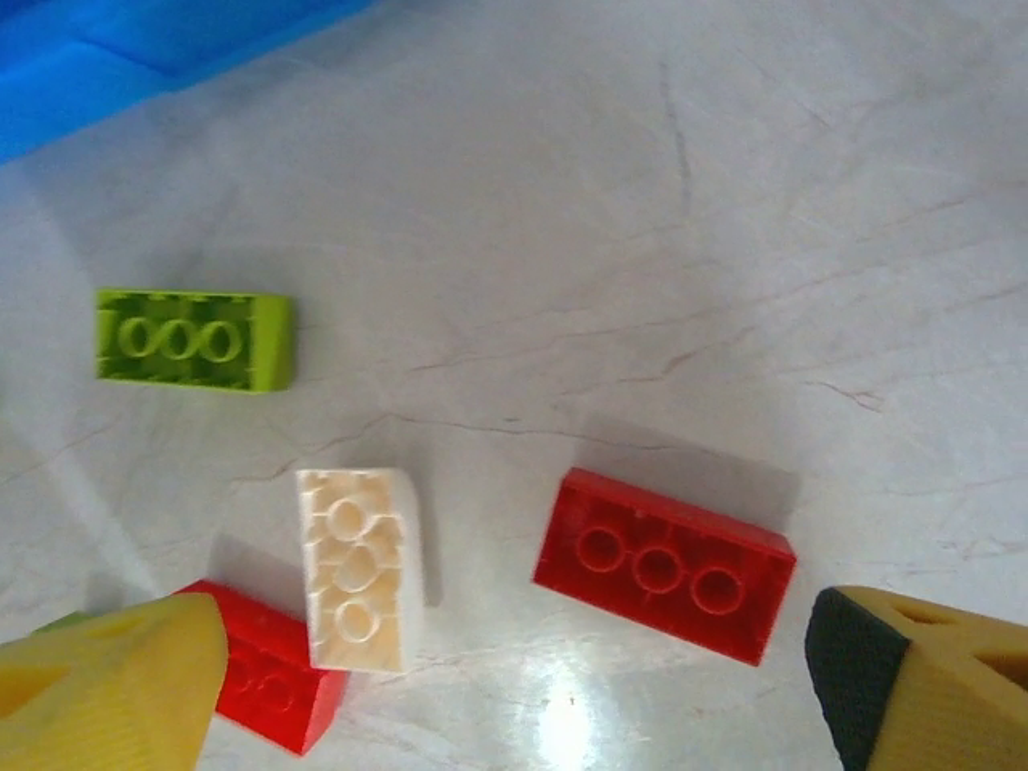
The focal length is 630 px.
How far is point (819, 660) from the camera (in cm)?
9.1
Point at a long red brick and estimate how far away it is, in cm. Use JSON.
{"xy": [664, 566], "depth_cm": 17.4}
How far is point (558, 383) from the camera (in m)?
0.195
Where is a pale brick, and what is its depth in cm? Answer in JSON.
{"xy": [365, 566], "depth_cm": 19.5}
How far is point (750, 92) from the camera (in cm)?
17.4
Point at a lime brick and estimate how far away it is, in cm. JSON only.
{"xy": [193, 339], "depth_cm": 20.4}
